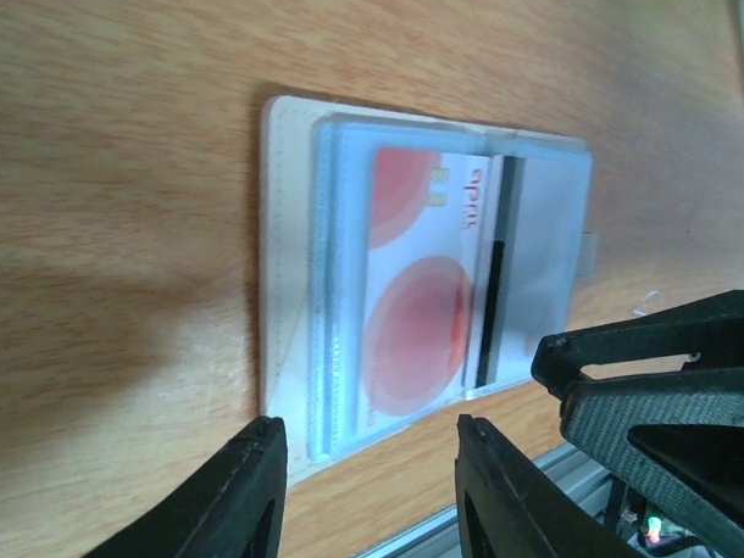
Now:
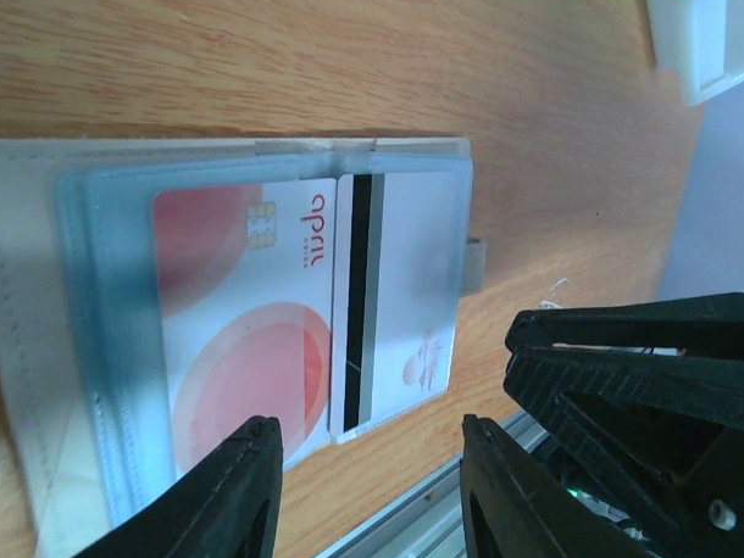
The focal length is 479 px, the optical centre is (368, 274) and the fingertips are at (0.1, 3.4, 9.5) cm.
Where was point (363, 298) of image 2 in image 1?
[500, 266]
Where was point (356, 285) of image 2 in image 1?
[496, 254]
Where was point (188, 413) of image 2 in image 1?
[374, 335]
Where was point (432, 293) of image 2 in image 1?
[552, 272]
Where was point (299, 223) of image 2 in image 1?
[462, 191]
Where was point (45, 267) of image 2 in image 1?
[302, 196]
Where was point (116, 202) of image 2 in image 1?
[355, 149]
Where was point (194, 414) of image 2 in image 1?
[378, 337]
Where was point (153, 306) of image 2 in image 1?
[365, 237]
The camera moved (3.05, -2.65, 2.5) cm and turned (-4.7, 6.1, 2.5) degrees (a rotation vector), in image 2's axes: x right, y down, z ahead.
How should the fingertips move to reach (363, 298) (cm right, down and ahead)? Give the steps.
Same point in image 1: (500, 266)
Lens distortion: small
Corrected for the turn = (500, 266) rotated by (4.7, -6.1, -2.5) degrees = (446, 223)
Parallax in x = 446 − 363 = 83 px
Pixels from centre = 446 − 368 = 78 px
Depth = (focal length × move right − pixels from centre × move ahead) / parallax = (479 × 3.05 − 78 × 2.5) / 83 = (1460.95 − 195) / 83 = 1265.95 / 83 = 15.3 cm
Right of the camera = (x − centre x) × depth / focal length = (363 − 368) × 15.3 / 479 = -0.2 cm
Down from the camera = (y − centre y) × depth / focal length = (298 − 274) × 15.3 / 479 = 0.8 cm
Offset = (right, down, depth) − fingertips = (-0.2, 0.8, 15.3) − (0.1, 3.4, 9.5) = (-0.3, -2.6, 5.8) cm
Between the fingers? no
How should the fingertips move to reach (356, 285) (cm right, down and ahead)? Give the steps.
Same point in image 1: (496, 254)
Lens distortion: small
Corrected for the turn = (496, 254) rotated by (4.7, -6.1, -2.5) degrees = (442, 211)
Parallax in x = 442 − 356 = 86 px
Pixels from centre = 442 − 368 = 74 px
Depth = (focal length × move right − pixels from centre × move ahead) / parallax = (479 × 3.05 − 74 × 2.5) / 86 = (1460.95 − 185) / 86 = 1275.95 / 86 = 14.8 cm
Right of the camera = (x − centre x) × depth / focal length = (356 − 368) × 14.8 / 479 = -0.4 cm
Down from the camera = (y − centre y) × depth / focal length = (285 − 274) × 14.8 / 479 = 0.3 cm
Offset = (right, down, depth) − fingertips = (-0.4, 0.3, 14.8) − (0.1, 3.4, 9.5) = (-0.5, -3.1, 5.3) cm
Between the fingers? no
